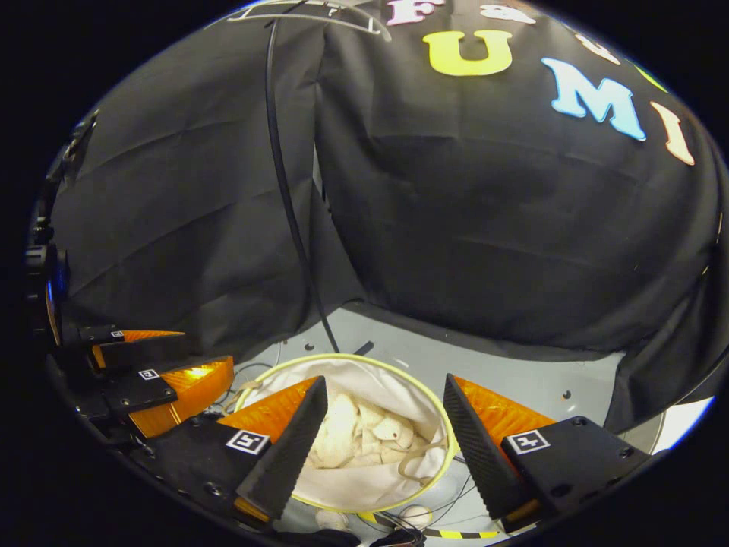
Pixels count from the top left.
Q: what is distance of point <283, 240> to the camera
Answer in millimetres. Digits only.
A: 978
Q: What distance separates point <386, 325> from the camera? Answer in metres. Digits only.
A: 1.121
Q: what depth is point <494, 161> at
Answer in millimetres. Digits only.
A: 578
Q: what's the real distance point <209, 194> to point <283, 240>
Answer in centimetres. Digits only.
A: 38.8
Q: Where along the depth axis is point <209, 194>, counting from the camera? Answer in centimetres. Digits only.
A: 73.0
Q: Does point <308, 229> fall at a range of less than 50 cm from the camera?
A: No.
